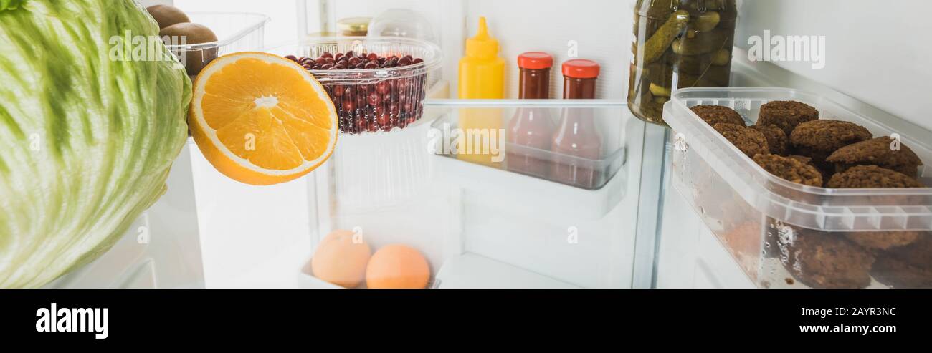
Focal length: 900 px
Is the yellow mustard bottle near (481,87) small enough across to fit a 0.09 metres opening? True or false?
true
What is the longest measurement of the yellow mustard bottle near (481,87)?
About 0.176 metres.
